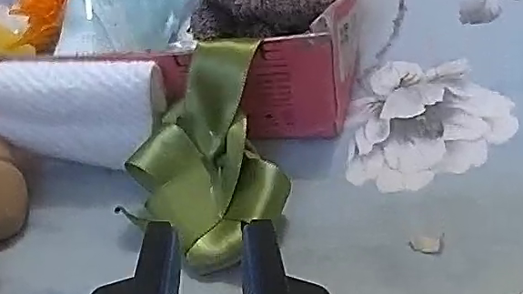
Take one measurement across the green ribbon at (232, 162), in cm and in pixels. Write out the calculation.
Actual span ~ 5.7 cm
Opposite edges: (162, 119), (287, 196)
Span in pixels = sqrt((287 - 162)**2 + (196 - 119)**2) = 147 px
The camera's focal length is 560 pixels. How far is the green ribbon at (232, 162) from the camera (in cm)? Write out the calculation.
Distance = focal length * actual span / span in pixels = 560 * 5.7 / 147 = 21.7 cm
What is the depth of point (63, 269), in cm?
20.4
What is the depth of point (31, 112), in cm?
22.7
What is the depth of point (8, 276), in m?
0.20
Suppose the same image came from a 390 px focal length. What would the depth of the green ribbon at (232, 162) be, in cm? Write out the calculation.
Distance = focal length * actual span / span in pixels = 390 * 5.7 / 147 = 15.1 cm
